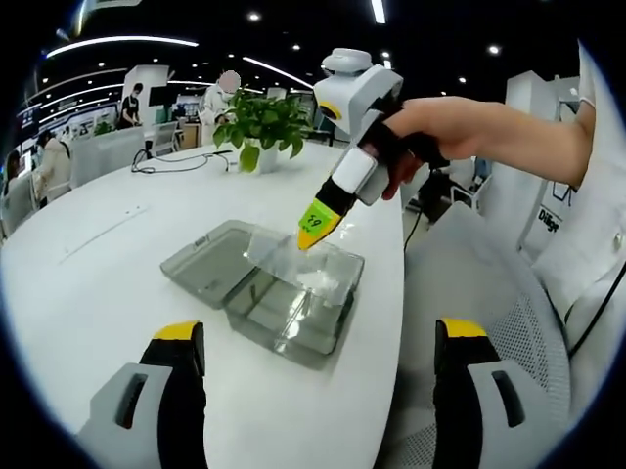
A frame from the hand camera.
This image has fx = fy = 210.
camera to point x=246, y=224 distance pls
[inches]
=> Roughly 13.0 in.
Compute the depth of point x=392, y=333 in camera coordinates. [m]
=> Roughly 0.228 m.
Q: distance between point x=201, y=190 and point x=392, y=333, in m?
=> Roughly 0.557 m.
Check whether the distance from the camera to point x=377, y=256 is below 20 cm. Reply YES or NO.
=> NO.
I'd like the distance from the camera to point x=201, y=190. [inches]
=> Roughly 19.6 in.
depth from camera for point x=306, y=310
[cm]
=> Roughly 24.2 cm.
